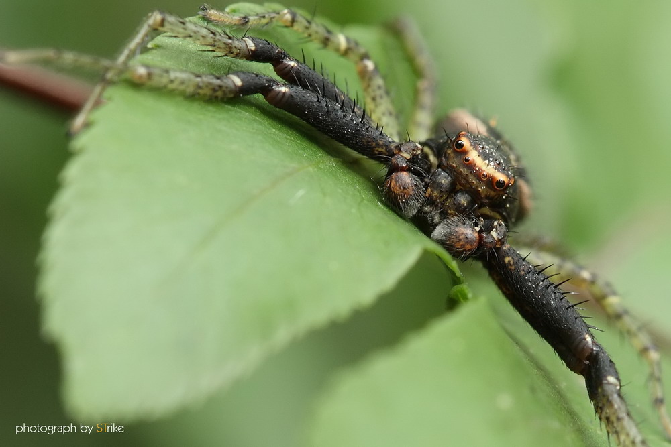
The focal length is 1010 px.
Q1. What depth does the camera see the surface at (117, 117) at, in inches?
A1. That's 1.1 in.

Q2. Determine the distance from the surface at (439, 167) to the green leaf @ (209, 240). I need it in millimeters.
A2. Around 13 mm.

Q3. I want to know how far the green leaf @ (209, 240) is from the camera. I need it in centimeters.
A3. Its depth is about 2.7 cm.

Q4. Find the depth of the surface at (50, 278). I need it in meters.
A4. 0.025 m from the camera.

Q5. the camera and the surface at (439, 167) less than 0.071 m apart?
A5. yes

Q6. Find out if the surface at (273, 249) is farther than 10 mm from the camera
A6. yes

